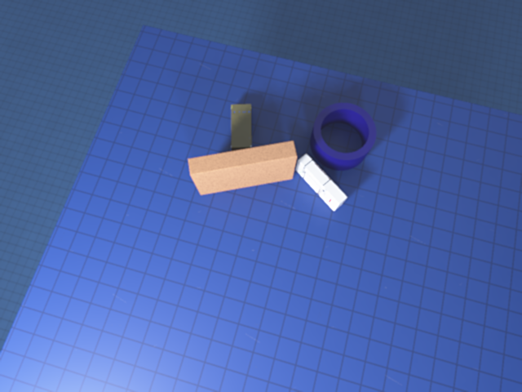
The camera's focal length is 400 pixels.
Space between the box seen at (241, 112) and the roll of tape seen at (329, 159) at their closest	98 mm
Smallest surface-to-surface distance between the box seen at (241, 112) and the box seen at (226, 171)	33 mm
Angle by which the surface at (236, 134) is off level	0 deg
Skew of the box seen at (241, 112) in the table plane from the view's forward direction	0 deg
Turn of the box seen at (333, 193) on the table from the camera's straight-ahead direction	39 deg
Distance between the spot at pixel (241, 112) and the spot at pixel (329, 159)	167 mm
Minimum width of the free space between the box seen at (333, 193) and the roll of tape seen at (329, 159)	20 mm
